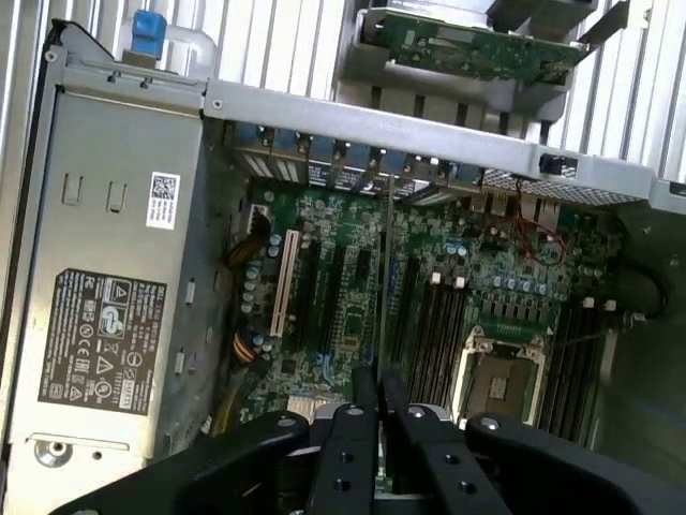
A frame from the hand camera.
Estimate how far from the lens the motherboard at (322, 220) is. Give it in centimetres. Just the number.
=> 35.3
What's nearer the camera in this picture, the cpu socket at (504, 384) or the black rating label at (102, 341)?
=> black rating label
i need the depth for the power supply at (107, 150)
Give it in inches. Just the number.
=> 7.6
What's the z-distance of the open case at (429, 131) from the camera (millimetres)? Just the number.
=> 202
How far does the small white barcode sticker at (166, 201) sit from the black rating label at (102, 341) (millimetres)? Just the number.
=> 73
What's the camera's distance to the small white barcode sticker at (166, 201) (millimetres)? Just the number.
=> 197
